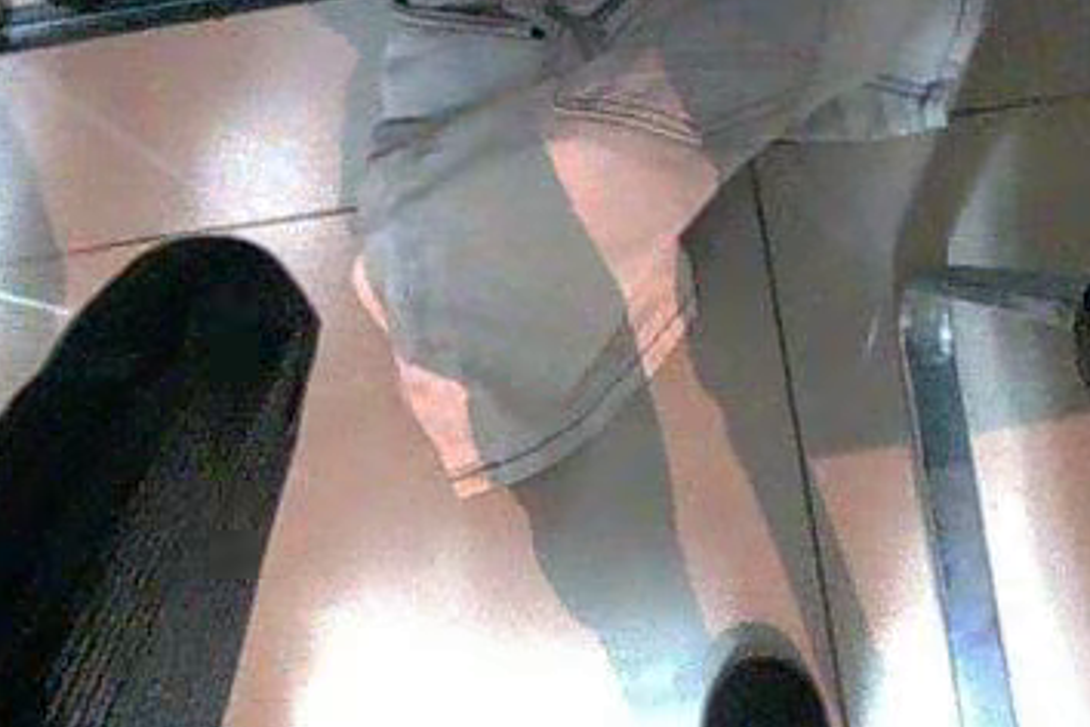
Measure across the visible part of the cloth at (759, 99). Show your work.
Physical size ≈ 33.0 cm
Edge pixels: (360, 228), (976, 30)
Apparent size = √((976 − 360)² + (228 − 30)²) = 647 px
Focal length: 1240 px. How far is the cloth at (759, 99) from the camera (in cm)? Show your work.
Depth = focal length × physical size ÷ apparent size = 1240 × 33.0 ÷ 647 = 63.2 cm
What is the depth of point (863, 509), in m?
0.64
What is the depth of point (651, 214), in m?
0.57
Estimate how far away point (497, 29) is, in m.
0.67
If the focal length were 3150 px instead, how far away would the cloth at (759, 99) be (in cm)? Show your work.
Depth = focal length × physical size ÷ apparent size = 3150 × 33.0 ÷ 647 = 160.7 cm
